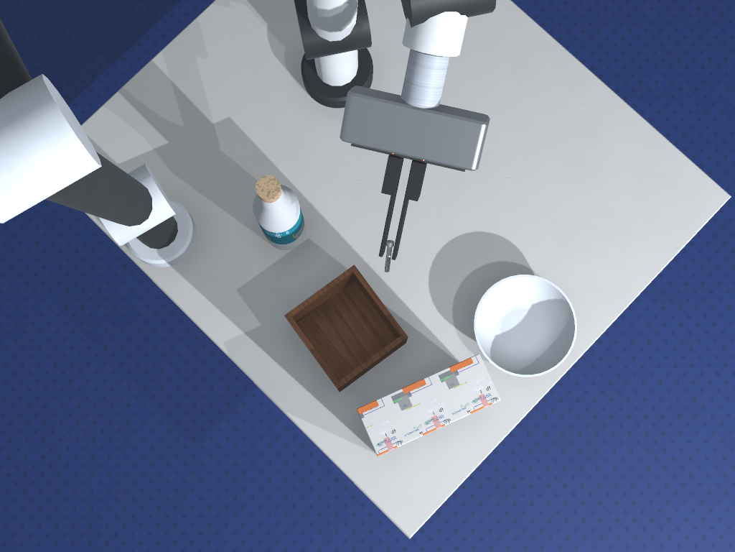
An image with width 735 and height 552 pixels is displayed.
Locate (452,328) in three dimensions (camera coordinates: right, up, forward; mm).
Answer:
(120, -74, 1336)

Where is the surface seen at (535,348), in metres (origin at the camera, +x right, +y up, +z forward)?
(0.236, -0.102, 1.326)

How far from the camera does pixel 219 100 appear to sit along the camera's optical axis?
1396 millimetres

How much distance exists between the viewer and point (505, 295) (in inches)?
52.35

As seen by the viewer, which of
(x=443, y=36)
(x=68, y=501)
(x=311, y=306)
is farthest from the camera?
(x=68, y=501)

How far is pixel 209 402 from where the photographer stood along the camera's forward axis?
76.98 inches

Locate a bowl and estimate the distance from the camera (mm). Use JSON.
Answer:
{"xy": [525, 325], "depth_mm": 1332}

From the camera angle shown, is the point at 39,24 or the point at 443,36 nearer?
the point at 443,36

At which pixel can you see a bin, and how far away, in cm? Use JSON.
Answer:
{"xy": [347, 328], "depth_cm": 133.4}

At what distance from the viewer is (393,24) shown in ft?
4.64

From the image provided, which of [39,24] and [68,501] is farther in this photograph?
[39,24]

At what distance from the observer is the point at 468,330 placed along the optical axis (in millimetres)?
1336

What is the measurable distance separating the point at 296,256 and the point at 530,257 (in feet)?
1.10

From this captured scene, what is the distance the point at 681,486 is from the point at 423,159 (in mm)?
1205

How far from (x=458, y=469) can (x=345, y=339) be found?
0.781 ft

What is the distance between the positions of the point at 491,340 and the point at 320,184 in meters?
0.33

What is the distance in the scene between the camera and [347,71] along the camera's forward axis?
4.335 feet

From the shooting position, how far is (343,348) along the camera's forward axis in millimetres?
1329

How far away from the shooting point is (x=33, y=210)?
6.651 feet
